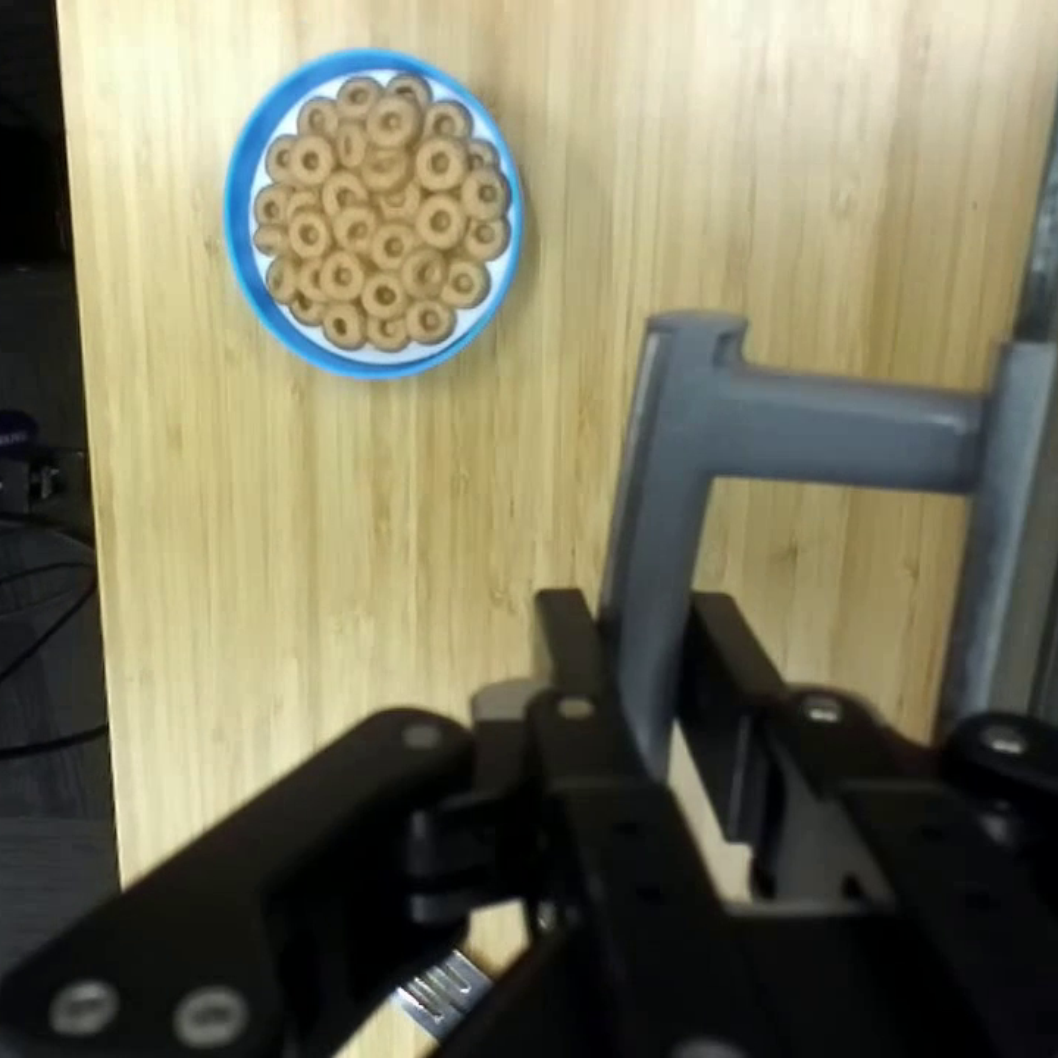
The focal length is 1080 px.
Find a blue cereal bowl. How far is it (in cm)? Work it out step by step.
Position in the image: (379, 63)
Edges: (322, 368), (424, 61)
Size in the image = √((424 − 322)² + (368 − 61)²) = 324 px
True size ≈ 10.0 cm
Depth = focal length × true size ÷ size in the image = 1080 × 10.0 ÷ 324 = 33.3 cm
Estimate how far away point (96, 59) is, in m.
0.395
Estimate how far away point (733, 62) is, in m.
0.332
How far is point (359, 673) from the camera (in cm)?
42.4
